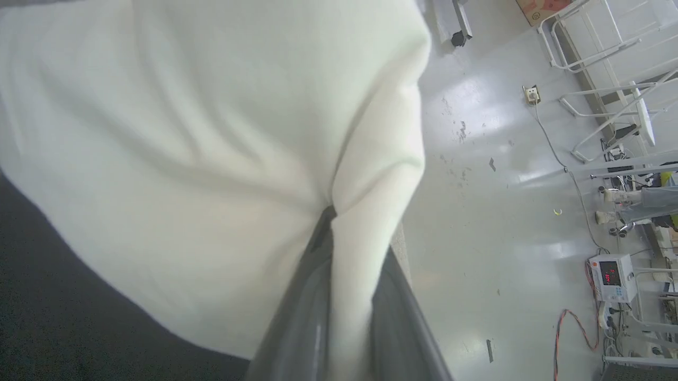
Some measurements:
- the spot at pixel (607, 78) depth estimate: 2.1 metres
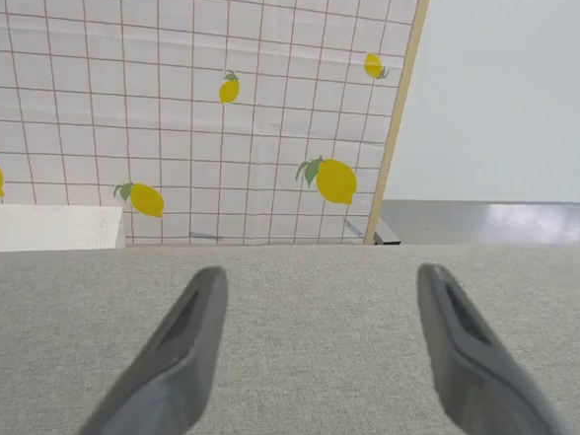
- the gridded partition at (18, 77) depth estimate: 0.7 metres
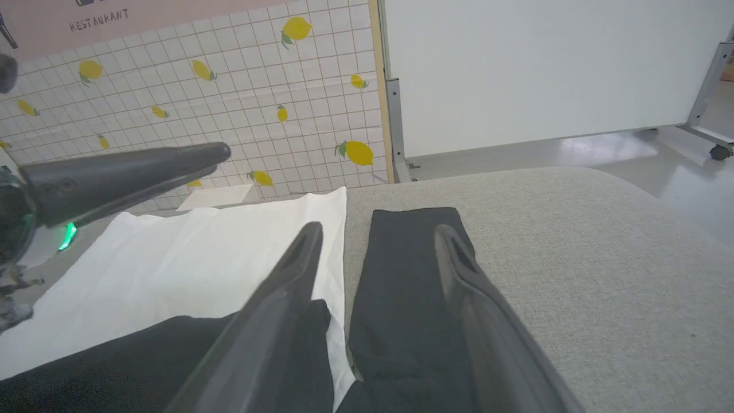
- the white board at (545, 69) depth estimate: 0.9 metres
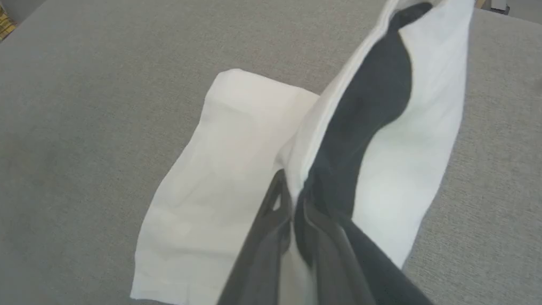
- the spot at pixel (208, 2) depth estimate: 0.4 metres
